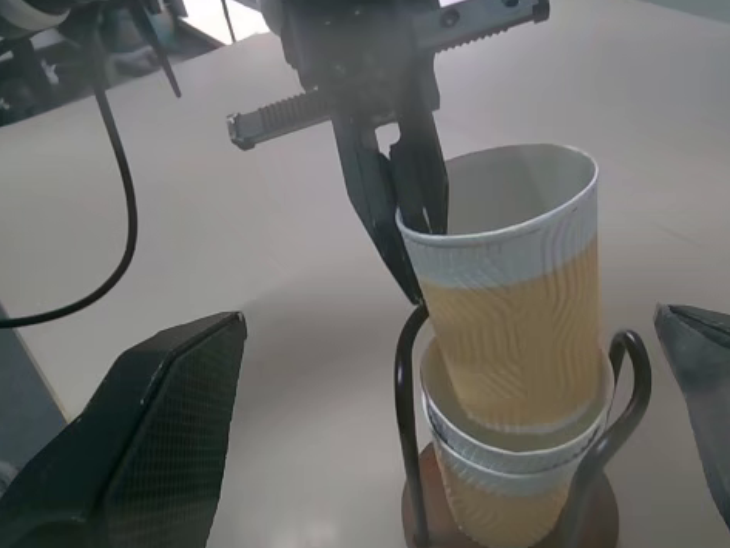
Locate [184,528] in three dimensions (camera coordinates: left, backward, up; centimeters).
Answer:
(2.2, -7.5, -3.1)

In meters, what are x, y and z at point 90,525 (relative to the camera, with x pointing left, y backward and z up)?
(0.026, -0.058, -0.024)

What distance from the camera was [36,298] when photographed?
1.458 ft

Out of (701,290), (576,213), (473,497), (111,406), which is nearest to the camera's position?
(111,406)

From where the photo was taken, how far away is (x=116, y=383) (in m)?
0.073

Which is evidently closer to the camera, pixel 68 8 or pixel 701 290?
pixel 68 8

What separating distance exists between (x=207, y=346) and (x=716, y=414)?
71mm

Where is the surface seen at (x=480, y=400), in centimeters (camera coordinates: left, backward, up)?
(-4.1, -21.3, -4.5)

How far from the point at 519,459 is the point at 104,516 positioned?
0.596 feet

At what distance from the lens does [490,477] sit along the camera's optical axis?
231 mm

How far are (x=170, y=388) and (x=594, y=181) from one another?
14.5cm

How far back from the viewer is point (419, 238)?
0.183 meters

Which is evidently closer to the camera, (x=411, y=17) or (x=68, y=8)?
(x=411, y=17)

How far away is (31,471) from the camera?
6.3 centimetres

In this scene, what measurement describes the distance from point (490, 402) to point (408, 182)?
3.20 inches

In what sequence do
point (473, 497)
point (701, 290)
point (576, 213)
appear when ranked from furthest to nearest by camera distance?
point (701, 290) → point (473, 497) → point (576, 213)

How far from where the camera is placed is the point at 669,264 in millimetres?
394

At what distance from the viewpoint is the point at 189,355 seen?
7.9cm

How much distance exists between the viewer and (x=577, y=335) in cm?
19.7

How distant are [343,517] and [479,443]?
116 mm

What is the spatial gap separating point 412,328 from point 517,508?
87 mm

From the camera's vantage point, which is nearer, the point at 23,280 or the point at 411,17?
the point at 411,17

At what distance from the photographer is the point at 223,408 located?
0.299ft
